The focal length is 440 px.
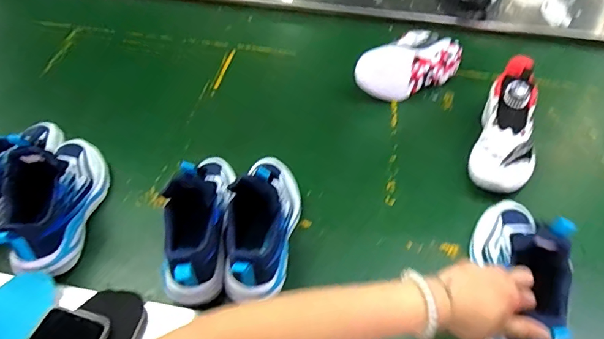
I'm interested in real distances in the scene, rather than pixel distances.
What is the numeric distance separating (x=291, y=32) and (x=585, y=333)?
80.6cm

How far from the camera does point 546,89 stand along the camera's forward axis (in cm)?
85.3

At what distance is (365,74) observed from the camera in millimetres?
802

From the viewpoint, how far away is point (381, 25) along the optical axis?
1.001 meters

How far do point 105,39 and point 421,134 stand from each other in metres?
0.718

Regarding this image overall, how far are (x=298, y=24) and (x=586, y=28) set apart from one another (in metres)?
0.671

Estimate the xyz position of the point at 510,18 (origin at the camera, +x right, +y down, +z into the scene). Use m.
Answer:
(0.495, -0.358, 1.009)

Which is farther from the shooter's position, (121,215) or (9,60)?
(9,60)

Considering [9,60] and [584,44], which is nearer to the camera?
[584,44]

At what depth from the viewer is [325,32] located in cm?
99.9

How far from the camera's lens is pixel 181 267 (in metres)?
0.511

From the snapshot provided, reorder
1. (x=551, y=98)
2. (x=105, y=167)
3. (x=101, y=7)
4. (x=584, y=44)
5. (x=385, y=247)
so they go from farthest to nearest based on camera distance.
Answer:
(x=101, y=7), (x=584, y=44), (x=551, y=98), (x=105, y=167), (x=385, y=247)

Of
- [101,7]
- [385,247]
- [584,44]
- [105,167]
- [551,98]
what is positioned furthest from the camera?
[101,7]

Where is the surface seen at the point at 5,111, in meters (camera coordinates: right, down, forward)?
(-0.594, -0.117, 0.909)

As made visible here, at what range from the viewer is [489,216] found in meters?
0.621

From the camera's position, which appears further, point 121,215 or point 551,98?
point 551,98

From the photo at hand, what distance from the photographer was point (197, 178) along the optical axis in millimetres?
563

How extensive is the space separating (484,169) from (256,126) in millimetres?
413

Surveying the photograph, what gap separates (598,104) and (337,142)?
1.680ft

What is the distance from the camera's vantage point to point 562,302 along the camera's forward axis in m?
0.489

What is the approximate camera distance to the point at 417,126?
2.669 feet

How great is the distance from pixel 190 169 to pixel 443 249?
36.7 cm

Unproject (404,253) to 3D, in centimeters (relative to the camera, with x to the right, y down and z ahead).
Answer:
(14.7, 11.9, 62.7)
